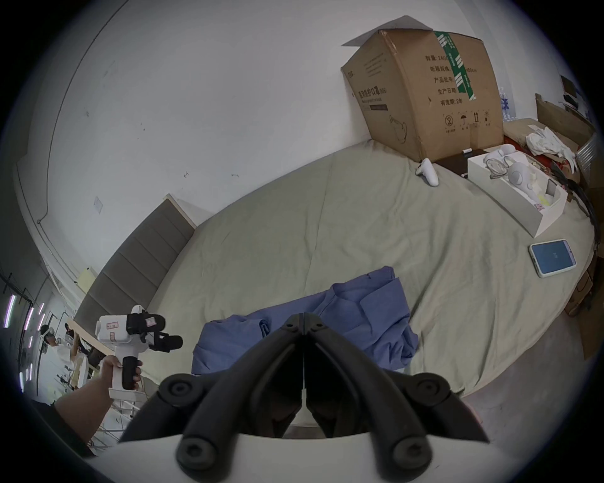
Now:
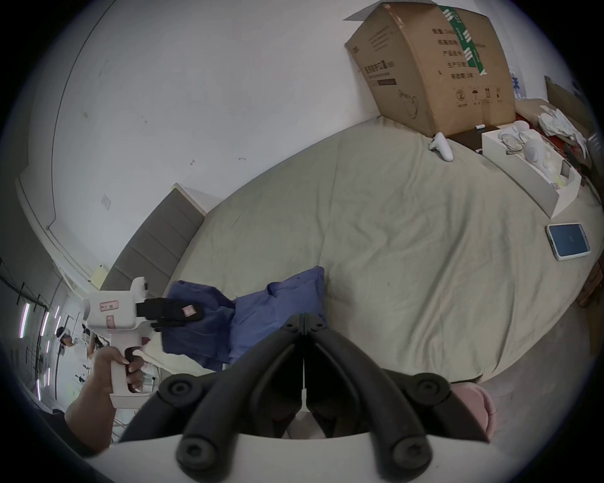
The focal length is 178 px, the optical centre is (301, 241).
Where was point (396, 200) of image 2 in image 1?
[381, 224]
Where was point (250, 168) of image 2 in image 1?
[242, 185]
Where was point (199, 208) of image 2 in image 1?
[190, 220]
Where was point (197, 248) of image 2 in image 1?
[186, 261]
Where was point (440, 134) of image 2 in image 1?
[426, 160]
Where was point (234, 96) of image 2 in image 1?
[232, 112]
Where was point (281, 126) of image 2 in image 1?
[275, 145]
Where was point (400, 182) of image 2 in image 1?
[386, 207]
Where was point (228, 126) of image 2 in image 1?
[223, 142]
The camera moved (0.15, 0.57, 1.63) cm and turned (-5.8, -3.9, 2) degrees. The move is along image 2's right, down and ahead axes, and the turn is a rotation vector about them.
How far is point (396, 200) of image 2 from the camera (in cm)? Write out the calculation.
Same point in image 1: (381, 224)
Lens distortion: too large to triangulate
Depth ≈ 36.4 cm
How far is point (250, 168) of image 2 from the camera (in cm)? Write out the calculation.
Same point in image 1: (242, 185)
Lens distortion: too large to triangulate
Depth ≈ 114.5 cm
